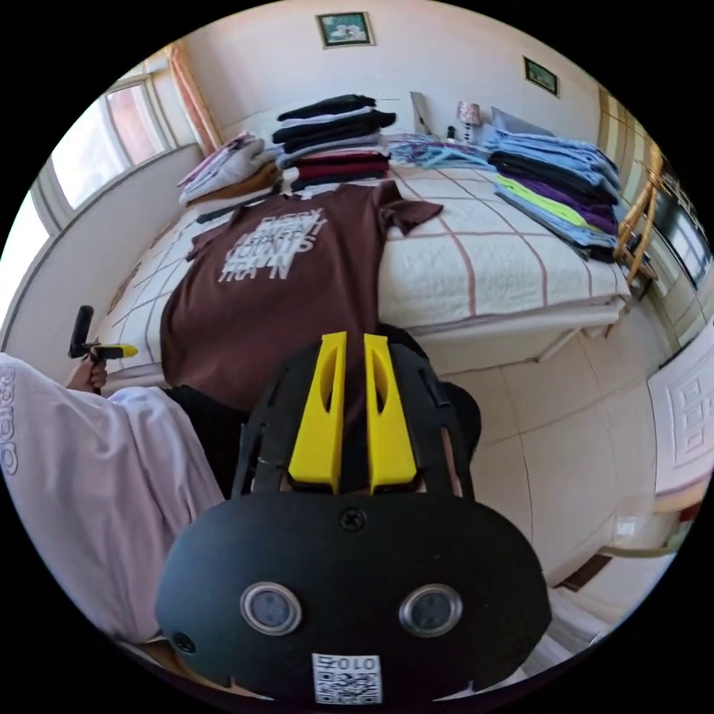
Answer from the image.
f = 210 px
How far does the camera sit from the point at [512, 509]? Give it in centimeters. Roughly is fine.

~57 centimeters

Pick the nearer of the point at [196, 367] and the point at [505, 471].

the point at [196, 367]

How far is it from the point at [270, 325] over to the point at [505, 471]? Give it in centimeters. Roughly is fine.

~93 centimeters

